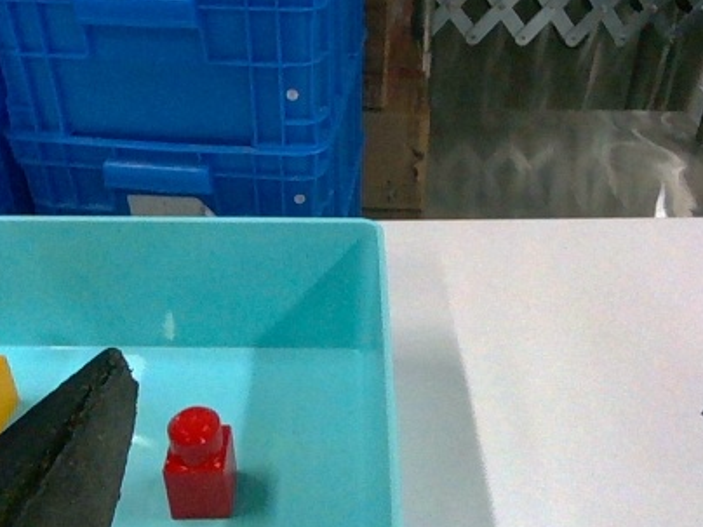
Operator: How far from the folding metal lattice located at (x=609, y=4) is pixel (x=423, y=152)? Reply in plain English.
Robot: 685 mm
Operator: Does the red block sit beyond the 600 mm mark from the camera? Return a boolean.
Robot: false
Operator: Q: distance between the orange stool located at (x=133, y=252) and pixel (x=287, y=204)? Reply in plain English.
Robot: I can't find the orange stool in this picture.
